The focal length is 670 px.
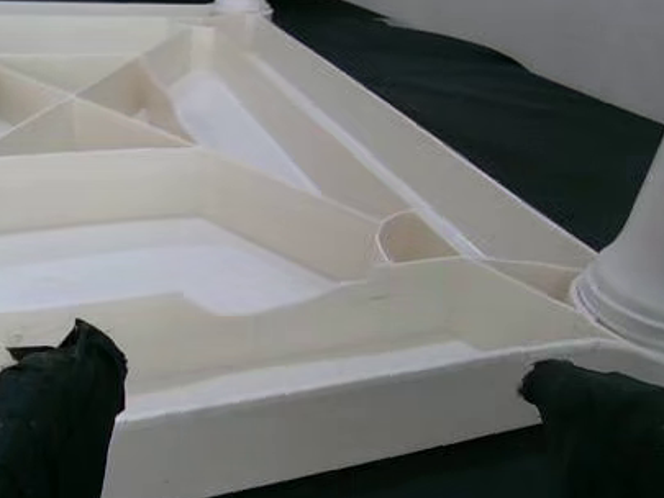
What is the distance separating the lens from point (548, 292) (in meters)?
0.232

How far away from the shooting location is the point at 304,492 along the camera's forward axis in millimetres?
189

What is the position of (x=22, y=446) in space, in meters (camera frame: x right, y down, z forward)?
(-0.031, 0.020, 0.065)

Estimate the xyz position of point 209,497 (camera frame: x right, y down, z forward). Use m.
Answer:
(-0.034, 0.070, 0.182)

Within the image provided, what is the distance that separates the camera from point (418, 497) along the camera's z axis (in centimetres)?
19.3

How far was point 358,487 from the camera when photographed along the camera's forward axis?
19.3 centimetres

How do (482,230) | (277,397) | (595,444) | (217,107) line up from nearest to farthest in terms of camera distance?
(595,444), (277,397), (482,230), (217,107)

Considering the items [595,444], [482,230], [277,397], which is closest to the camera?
[595,444]

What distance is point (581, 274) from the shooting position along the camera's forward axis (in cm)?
22.7

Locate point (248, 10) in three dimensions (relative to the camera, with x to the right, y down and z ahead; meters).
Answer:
(-0.072, -0.203, 0.580)

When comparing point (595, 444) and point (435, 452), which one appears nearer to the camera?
point (595, 444)

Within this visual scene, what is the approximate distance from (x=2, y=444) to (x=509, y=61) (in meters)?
0.734

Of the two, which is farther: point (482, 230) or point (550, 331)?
point (482, 230)

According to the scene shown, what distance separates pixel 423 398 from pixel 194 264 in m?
0.123

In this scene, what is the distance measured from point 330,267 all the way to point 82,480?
188 mm

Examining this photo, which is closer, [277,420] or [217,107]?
[277,420]

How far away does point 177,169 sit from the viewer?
28.4 cm

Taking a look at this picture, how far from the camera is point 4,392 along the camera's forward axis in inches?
2.89

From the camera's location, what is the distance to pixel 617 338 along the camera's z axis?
0.203 metres

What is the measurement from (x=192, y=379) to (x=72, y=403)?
122 millimetres

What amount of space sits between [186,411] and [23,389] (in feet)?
0.259

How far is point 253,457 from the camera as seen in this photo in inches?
6.62

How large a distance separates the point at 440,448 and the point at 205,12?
457 millimetres
